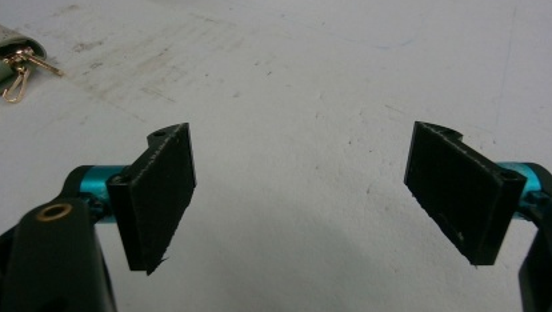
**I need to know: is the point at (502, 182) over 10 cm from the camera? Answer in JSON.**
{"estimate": false}

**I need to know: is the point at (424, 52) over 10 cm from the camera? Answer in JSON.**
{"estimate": true}

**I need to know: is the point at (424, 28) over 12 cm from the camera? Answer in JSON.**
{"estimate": true}

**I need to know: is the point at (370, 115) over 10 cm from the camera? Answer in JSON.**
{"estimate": true}

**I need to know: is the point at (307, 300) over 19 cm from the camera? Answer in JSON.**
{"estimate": false}

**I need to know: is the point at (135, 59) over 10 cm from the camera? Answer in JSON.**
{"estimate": true}

